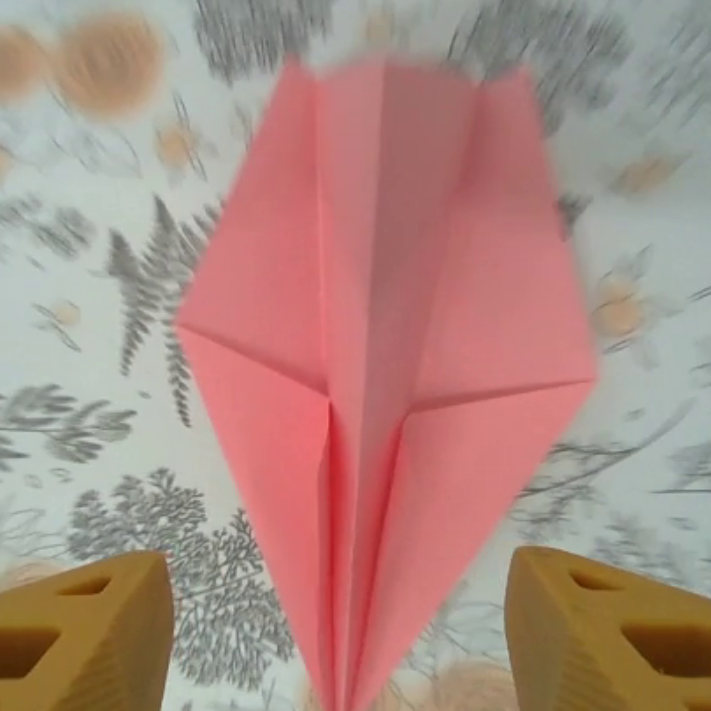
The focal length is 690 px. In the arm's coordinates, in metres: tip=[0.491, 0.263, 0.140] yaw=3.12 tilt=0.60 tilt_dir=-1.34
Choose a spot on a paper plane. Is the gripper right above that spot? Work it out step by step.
Paper plane: pixel (387, 337)
Where the gripper would land: (404, 494)
Error right in the image ≈ -0.002 m
Error up in the image ≈ 0.045 m
Image right, in the arm's axes = (cos(yaw), sin(yaw)) = (cos(3.12), sin(3.12)) = (-1.000, 0.022)
Image up, in the arm's axes = (-sin(yaw), cos(yaw)) = (-0.022, -1.000)
Move = error right · image right + error up · image up = -0.002 · (-1.000, 0.022) + 0.045 · (-0.022, -1.000) = (0.001, -0.045) m
Goal = tip + move = (0.491, 0.263) + (0.001, -0.045) = (0.492, 0.218) m
Length of the move = √(0.001² + (-0.045)²) = 0.045 m
Lined up (within 0.02 m)? 0.045 ≥ 0.02, so no
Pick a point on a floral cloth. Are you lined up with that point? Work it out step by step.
Floral cloth: pixel (20, 100)
Where the gripper would land: (404, 494)
Error right in the image ≈ -0.137 m
Error up in the image ≈ 0.137 m
Image right, in the arm's axes = (cos(yaw), sin(yaw)) = (cos(3.12), sin(3.12)) = (-1.000, 0.022)
Image up, in the arm's axes = (-sin(yaw), cos(yaw)) = (-0.022, -1.000)
Move = error right · image right + error up · image up = -0.137 · (-1.000, 0.022) + 0.137 · (-0.022, -1.000) = (0.134, -0.140) m
Goal = tip + move = (0.491, 0.263) + (0.134, -0.140) = (0.625, 0.123) m
Length of the move = √(0.134² + (-0.140)²) = 0.194 m
Lined up (within 0.02 m)? 0.194 ≥ 0.02, so no
